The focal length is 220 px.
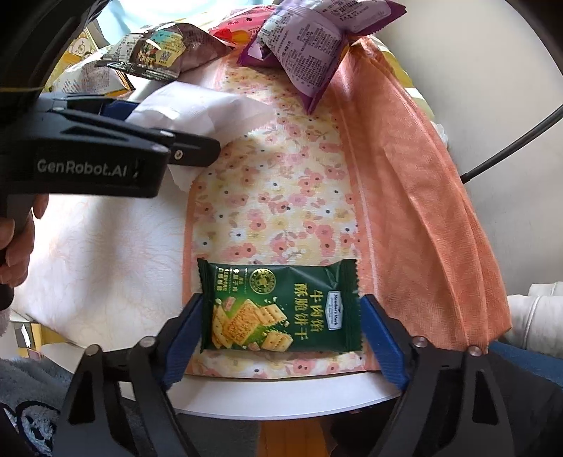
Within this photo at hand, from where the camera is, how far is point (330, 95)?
0.174m

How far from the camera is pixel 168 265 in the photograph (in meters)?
0.132

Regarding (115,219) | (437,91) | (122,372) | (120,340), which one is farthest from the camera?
(437,91)

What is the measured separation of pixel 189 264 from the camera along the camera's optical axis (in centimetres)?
13.2

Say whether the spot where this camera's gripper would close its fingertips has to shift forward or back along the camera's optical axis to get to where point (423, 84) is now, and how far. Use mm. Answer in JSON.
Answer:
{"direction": "forward", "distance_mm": 399}

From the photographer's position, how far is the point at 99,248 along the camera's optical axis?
0.132 meters

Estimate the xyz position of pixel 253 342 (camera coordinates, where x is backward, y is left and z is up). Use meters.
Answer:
(-0.118, 0.017, -0.062)

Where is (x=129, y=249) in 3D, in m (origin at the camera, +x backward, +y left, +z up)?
(-0.133, 0.114, -0.008)

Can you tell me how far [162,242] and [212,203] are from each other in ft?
0.150

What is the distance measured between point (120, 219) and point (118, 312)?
0.073m

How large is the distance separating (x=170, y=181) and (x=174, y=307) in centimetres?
9.4

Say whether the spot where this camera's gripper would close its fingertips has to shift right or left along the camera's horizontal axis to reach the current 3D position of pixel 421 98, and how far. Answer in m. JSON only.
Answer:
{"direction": "right", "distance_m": 0.377}

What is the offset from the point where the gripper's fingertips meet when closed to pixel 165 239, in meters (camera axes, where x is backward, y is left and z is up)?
(-0.007, 0.082, 0.036)

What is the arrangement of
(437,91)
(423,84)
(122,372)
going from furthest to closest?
(423,84), (437,91), (122,372)

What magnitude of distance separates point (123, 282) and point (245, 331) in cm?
9.8

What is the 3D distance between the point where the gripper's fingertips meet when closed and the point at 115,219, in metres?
0.147

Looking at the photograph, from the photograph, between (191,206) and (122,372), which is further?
(191,206)

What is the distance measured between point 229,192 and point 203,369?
0.403 feet

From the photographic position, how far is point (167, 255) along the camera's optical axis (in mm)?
133

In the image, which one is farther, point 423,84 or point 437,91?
point 423,84

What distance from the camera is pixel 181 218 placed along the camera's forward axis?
14.0 centimetres

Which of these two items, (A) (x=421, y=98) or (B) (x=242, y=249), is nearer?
(B) (x=242, y=249)

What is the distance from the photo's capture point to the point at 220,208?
0.141m

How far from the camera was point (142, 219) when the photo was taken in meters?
0.140

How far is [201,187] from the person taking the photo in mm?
145

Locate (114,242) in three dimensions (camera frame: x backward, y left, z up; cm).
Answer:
(-13.4, 13.3, -0.2)

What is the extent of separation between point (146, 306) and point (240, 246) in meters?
0.080
